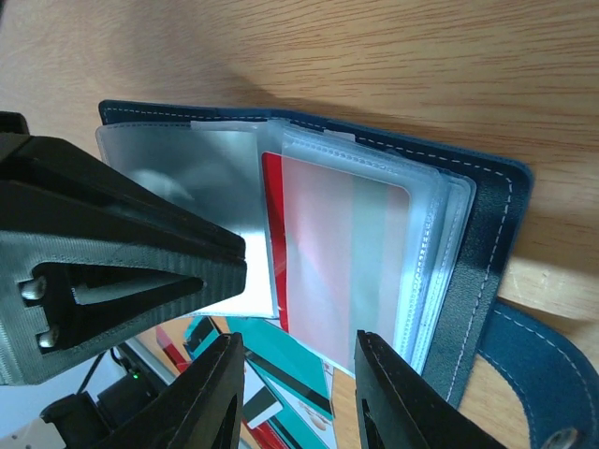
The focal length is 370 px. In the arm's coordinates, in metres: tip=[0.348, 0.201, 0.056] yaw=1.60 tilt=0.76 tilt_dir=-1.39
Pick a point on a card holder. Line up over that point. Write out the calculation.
Card holder: at (504, 180)
Where the gripper would land: (376, 284)
Gap right in the picture ≈ 0.024 m
Gap up in the picture ≈ 0.041 m
Picture right, in the arm's axes = (cos(yaw), sin(yaw)) = (cos(1.60), sin(1.60)) = (-0.029, 1.000)
Picture up, in the arm's axes = (-sin(yaw), cos(yaw)) = (-1.000, -0.029)
Move = gap right · picture right + gap up · picture up = 0.024 · (-0.029, 1.000) + 0.041 · (-1.000, -0.029) = (-0.042, 0.023) m
Goal = tip + move = (0.348, 0.201) + (-0.042, 0.023) = (0.306, 0.224) m
Distance to move = √((-0.042)² + 0.023²) = 0.048 m
Lined up to begin with (within 0.02 m)? 0.048 ≥ 0.02, so no
